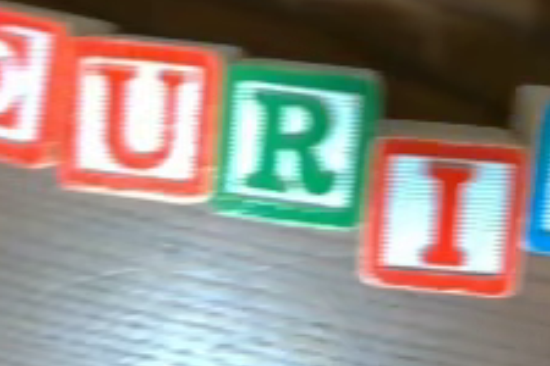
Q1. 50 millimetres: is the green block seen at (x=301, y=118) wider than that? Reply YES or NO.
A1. NO.

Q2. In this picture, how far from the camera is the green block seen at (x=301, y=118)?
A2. 0.151 metres.

